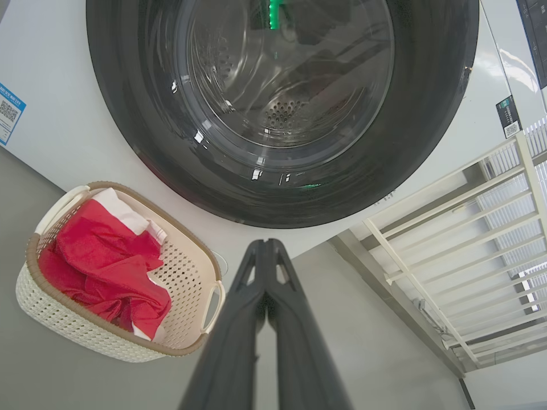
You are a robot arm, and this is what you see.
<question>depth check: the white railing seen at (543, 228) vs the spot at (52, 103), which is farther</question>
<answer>white railing seen at (543, 228)</answer>
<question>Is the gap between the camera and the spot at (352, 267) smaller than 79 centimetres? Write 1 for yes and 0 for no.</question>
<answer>0</answer>
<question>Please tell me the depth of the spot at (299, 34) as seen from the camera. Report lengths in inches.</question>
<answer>15.4</answer>
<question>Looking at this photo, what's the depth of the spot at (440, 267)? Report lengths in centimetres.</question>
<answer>196.4</answer>
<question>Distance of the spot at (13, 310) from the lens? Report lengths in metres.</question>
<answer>0.387</answer>
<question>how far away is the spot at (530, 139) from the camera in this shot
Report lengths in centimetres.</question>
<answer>143.8</answer>
